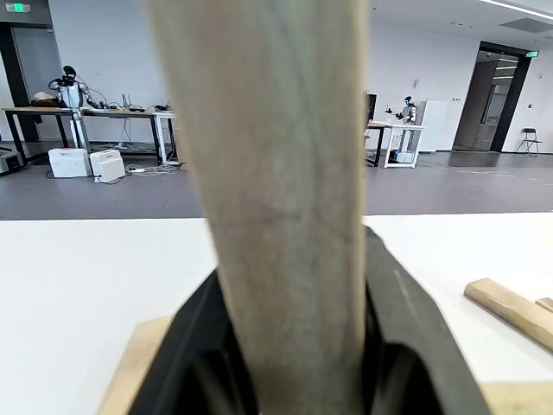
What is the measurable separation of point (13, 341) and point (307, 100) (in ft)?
1.086

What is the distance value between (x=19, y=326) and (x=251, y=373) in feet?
1.020

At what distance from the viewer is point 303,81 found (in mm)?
41

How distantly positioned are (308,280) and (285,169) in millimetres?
23

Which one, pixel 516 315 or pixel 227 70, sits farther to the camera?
pixel 516 315

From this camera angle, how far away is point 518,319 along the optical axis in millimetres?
278

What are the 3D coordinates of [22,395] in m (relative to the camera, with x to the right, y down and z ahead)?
(-0.196, 0.130, 0.189)

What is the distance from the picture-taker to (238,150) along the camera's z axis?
0.149 ft

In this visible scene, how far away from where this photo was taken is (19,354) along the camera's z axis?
0.709 ft

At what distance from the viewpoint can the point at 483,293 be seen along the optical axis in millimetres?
308

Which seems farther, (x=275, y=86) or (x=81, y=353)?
(x=81, y=353)

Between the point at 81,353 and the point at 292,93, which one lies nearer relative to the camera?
the point at 292,93

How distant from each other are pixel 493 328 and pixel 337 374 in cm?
31.5

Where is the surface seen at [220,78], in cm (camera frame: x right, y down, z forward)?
(-1.0, -2.2, 4.1)

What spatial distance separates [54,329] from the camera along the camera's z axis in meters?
0.243

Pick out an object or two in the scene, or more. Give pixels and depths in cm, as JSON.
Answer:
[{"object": "leg", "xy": [281, 174], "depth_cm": 4.7}]

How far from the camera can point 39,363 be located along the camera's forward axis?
212 millimetres

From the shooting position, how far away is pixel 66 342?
0.233 meters
